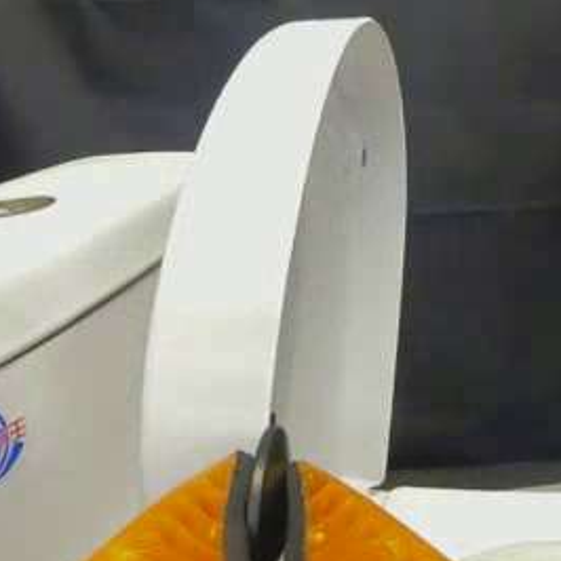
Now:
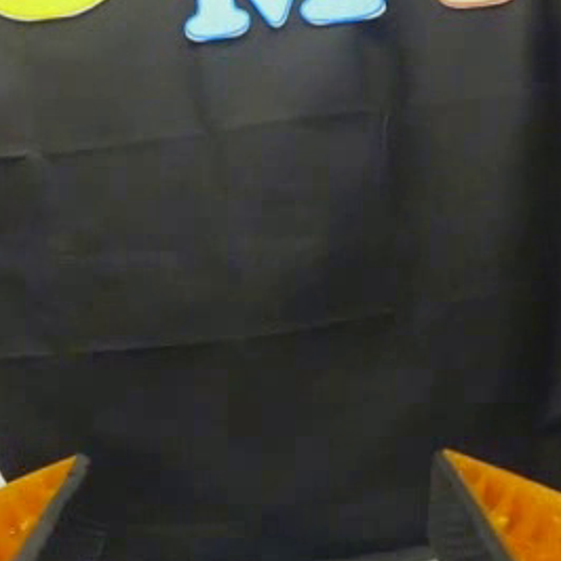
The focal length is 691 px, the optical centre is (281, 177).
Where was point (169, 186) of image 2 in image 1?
[450, 43]
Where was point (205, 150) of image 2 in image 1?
[489, 7]
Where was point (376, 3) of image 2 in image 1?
out of view
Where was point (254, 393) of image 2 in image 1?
[513, 271]
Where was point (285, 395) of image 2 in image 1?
[544, 275]
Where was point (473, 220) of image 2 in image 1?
out of view
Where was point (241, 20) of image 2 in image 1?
out of view
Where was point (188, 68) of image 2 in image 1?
out of view
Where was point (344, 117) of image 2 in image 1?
out of view
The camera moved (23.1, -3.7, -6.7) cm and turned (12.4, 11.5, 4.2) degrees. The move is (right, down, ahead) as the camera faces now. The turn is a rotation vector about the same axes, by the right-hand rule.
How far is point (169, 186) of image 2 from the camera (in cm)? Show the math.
Same point in image 1: (450, 43)
Lens distortion: too large to triangulate
Depth: about 118.4 cm
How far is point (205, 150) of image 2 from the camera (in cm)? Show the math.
Same point in image 1: (489, 7)
Lens distortion: too large to triangulate
Depth: about 120.2 cm
